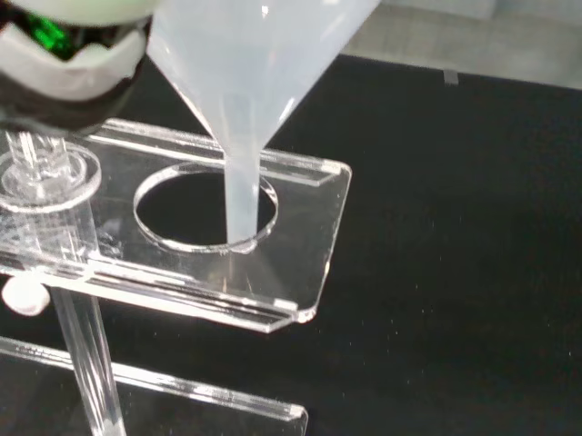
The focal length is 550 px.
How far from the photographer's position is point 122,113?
58.7 centimetres

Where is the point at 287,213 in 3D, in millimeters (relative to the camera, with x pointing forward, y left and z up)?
(177, 2, 2)

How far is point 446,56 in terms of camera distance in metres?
0.816

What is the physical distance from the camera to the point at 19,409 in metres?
0.320

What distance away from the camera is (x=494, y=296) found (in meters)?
0.421

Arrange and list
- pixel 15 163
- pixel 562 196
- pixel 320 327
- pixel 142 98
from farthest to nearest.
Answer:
1. pixel 142 98
2. pixel 562 196
3. pixel 320 327
4. pixel 15 163

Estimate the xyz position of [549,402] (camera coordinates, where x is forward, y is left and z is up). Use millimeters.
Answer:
(352, -161, -116)

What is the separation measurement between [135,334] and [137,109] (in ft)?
0.999

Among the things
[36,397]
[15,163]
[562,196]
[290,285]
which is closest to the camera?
[290,285]

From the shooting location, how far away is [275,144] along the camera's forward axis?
0.564 m

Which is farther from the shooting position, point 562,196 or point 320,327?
point 562,196

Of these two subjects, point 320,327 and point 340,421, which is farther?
point 320,327

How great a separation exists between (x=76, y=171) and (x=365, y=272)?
0.282 meters

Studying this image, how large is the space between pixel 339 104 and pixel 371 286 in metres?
0.288

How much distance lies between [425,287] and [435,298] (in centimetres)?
1.2

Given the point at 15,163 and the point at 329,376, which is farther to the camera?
the point at 329,376

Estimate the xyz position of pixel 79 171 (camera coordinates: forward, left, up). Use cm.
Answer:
(18.6, 7.1, 1.6)

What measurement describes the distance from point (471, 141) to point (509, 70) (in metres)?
0.286

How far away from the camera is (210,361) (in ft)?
1.167

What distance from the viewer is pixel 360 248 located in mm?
451

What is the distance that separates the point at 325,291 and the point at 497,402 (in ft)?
0.445

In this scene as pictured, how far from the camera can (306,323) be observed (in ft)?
1.267

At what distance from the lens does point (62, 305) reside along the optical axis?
8.62 inches
